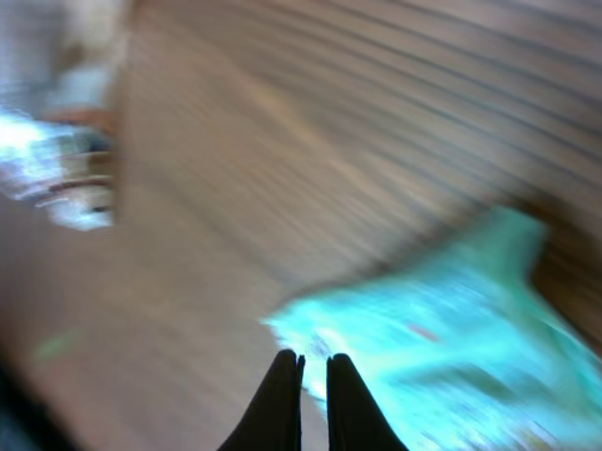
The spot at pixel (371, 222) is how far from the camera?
16.8 cm.
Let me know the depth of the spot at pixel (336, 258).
18.1 cm.
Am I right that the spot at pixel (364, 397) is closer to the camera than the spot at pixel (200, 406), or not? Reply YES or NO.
YES.
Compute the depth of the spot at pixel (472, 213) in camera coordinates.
14.5 cm.
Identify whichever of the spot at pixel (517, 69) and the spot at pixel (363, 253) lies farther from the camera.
The spot at pixel (363, 253).
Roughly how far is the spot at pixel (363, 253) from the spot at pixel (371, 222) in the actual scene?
1.5 cm.
